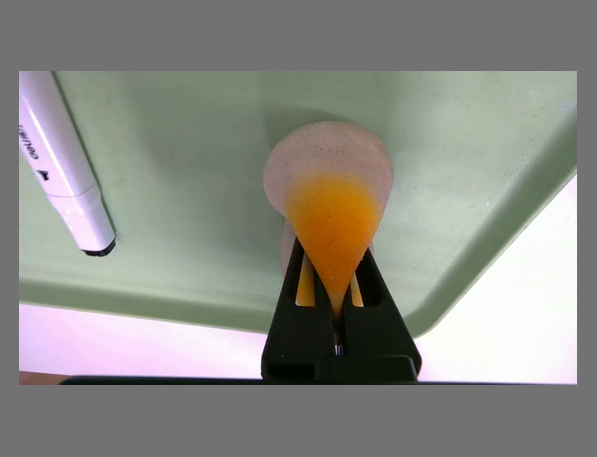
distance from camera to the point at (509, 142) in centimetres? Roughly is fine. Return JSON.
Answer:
{"value_cm": 11}
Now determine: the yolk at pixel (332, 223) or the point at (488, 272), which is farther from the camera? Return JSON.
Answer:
{"value": "point at (488, 272)"}
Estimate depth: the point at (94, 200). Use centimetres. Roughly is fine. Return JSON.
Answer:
{"value_cm": 12}
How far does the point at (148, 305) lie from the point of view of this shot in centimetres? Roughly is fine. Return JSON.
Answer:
{"value_cm": 17}
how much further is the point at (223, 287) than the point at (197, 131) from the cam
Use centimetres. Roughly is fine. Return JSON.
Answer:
{"value_cm": 6}
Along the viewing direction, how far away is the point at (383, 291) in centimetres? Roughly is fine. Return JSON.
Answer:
{"value_cm": 8}
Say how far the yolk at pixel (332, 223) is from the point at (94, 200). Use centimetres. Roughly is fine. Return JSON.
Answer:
{"value_cm": 10}
